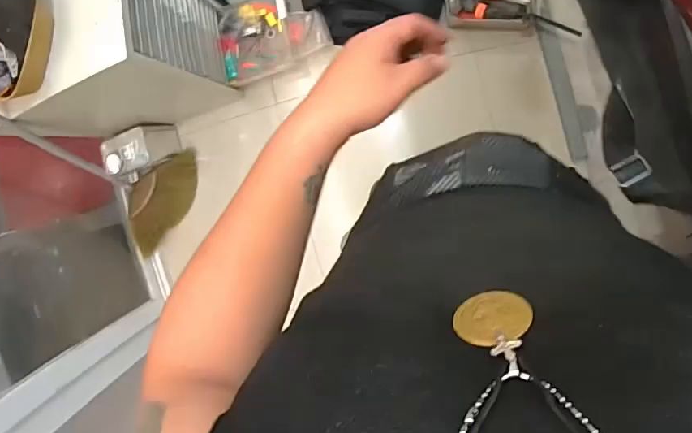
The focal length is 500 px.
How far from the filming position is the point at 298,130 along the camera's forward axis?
0.408 meters

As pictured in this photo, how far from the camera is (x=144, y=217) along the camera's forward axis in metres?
1.442

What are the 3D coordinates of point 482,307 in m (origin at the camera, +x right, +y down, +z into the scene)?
(0.077, 0.053, 0.276)

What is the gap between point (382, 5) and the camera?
1.327 meters

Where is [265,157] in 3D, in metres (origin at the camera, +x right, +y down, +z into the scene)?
(-0.068, -0.048, 0.413)

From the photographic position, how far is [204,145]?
153.5 centimetres

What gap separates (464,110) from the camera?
4.609 feet

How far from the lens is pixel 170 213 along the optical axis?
149.2 centimetres

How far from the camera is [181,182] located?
1.509 m

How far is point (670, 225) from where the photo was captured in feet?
4.486

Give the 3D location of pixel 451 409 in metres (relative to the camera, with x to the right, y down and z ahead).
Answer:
(0.043, 0.086, 0.206)

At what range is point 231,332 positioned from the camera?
347 millimetres
